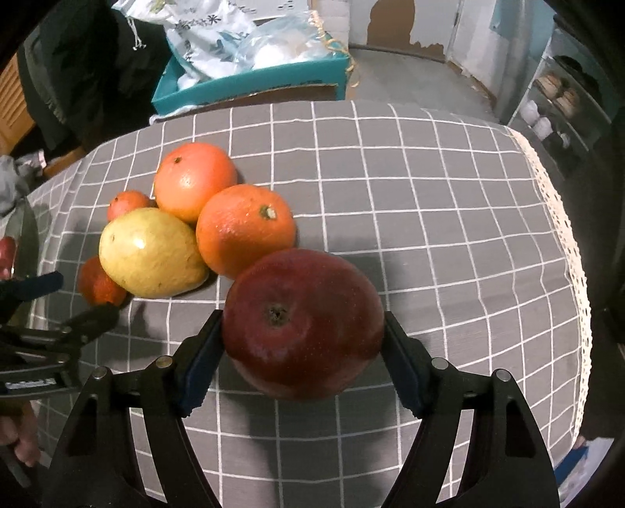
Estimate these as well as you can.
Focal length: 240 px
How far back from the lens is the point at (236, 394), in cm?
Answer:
roughly 13.7cm
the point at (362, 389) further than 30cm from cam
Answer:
no
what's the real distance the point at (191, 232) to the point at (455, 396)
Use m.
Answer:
roughly 0.160m
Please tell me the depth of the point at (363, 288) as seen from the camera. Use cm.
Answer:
roughly 8.9cm
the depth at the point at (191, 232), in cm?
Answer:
roughly 14.4cm
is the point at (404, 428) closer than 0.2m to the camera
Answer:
yes
